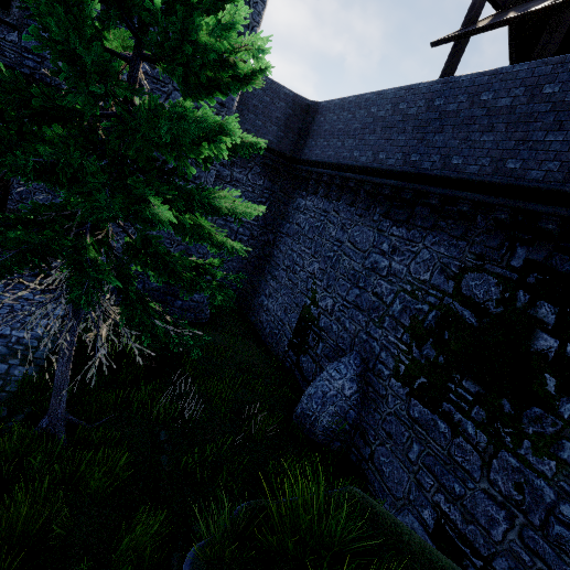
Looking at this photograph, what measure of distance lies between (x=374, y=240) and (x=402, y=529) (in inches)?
321

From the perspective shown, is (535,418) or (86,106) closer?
(86,106)

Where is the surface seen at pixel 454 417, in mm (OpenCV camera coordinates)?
(3738, 2913, 7456)

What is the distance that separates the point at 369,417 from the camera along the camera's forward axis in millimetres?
9614

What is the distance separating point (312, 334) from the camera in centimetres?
1306

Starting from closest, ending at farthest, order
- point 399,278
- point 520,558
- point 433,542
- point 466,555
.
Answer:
point 520,558 < point 466,555 < point 433,542 < point 399,278

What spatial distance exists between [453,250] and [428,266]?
0.77m

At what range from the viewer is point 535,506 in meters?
5.78

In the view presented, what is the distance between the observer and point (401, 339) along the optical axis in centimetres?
928

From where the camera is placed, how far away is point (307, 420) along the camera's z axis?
33.3 ft

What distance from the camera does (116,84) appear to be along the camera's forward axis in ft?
14.8

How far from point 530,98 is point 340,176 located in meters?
6.72

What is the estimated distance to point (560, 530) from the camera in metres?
5.40

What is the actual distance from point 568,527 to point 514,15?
1037 centimetres

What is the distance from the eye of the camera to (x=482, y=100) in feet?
27.0

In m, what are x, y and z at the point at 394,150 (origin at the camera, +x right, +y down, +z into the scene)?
(3.29, -4.02, 10.61)

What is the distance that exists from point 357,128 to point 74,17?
411 inches

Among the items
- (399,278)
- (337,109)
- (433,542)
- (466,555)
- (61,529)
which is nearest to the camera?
(61,529)

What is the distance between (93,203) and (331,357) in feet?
30.5

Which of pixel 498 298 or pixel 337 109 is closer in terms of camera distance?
pixel 498 298

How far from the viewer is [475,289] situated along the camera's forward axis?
25.4 ft

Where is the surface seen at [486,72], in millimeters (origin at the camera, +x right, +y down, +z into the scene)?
(4764, -4996, 8302)

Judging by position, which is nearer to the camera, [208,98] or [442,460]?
[208,98]
